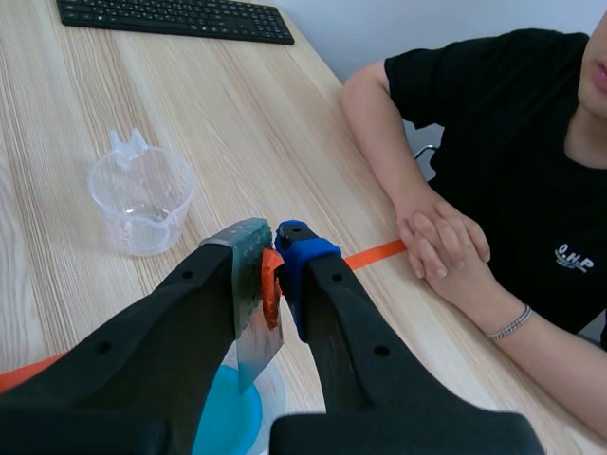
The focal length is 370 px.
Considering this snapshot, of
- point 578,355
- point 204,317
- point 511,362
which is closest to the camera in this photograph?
point 204,317

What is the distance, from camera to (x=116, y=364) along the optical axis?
0.060 meters

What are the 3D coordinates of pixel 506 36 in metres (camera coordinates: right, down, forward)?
(0.295, -0.282, 0.546)

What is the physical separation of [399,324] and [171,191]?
0.316 metres

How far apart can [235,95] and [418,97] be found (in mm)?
301

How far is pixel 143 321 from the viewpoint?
70 mm

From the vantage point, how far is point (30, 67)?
0.494 m

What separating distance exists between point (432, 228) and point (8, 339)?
45.6 cm

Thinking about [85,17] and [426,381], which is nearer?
[426,381]

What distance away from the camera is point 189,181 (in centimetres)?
37.5

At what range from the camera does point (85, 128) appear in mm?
469

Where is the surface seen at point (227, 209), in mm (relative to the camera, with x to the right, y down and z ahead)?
(-104, -20, 472)

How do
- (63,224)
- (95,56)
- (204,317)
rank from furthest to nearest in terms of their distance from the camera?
1. (95,56)
2. (63,224)
3. (204,317)

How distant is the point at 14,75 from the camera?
0.478 metres

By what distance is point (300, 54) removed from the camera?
760 mm

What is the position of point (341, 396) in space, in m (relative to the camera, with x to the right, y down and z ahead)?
(0.006, 0.033, 0.072)

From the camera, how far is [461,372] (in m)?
0.452

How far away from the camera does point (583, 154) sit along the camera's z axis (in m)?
0.476

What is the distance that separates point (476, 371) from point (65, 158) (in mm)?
562

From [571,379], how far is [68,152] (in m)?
0.671

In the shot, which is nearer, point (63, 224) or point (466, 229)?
point (63, 224)

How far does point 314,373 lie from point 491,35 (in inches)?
29.79

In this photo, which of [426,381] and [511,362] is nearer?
[426,381]
